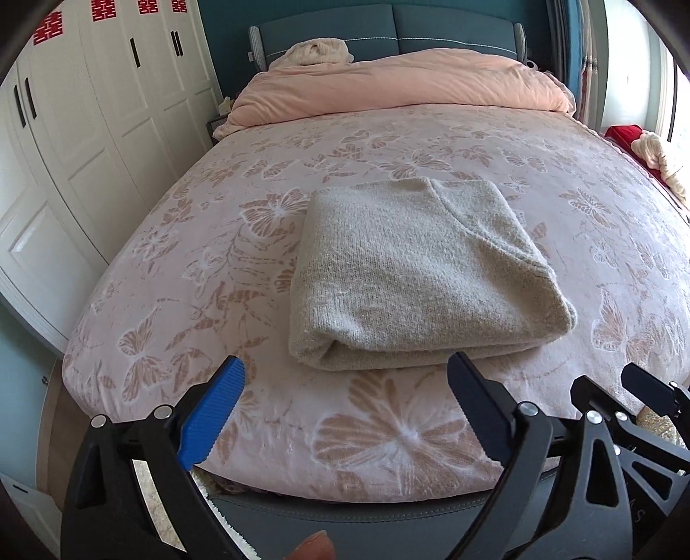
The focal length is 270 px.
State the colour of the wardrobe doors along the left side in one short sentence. The wardrobe doors are white.
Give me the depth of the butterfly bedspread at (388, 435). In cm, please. 18.7
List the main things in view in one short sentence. A bed with a patterned cover, a folded knit garment, a rolled-back quilt, a headboard, wardrobes, curtains and black gripper parts are in view.
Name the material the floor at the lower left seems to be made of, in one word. Wood
